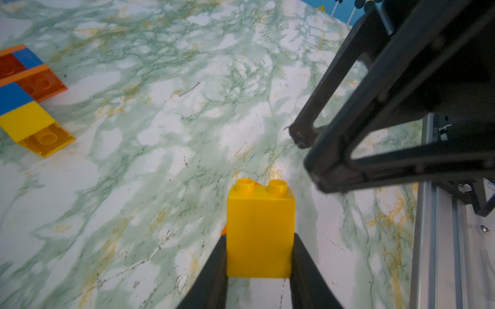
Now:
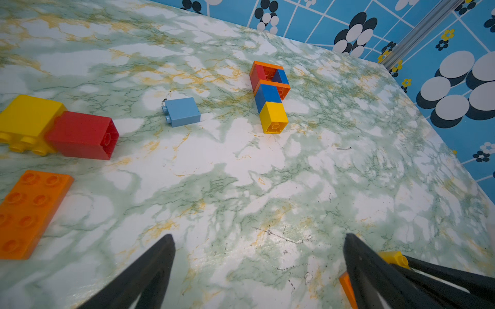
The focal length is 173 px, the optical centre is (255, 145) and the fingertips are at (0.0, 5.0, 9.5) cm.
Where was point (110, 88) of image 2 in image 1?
out of view
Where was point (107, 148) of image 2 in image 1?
out of view
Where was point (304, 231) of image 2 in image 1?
[159, 232]
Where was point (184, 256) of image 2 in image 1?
out of view
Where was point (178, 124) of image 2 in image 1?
out of view
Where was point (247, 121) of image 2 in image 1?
[4, 162]
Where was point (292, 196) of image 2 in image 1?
[126, 205]
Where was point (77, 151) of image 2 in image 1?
out of view
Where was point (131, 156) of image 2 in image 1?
out of view
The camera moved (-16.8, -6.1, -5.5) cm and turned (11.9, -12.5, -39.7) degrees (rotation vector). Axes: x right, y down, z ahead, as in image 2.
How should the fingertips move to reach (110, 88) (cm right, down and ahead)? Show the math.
In image 1: out of view, so can't triangulate
Depth ≈ 23.3 cm
Right of the camera ≈ -19.5 cm
Down from the camera ≈ -7.1 cm
Offset = (right, down, depth) − fingertips = (-19.5, -7.1, 23.3) − (0.0, 5.0, 9.5) = (-19.5, -12.1, 13.8) cm
Between the fingers? no
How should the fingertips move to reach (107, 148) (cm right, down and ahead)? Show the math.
In image 1: out of view, so can't triangulate
Depth ≈ 19.0 cm
Right of the camera ≈ -16.4 cm
Down from the camera ≈ 0.4 cm
Offset = (right, down, depth) − fingertips = (-16.4, 0.4, 19.0) − (0.0, 5.0, 9.5) = (-16.4, -4.6, 9.5) cm
Between the fingers? no
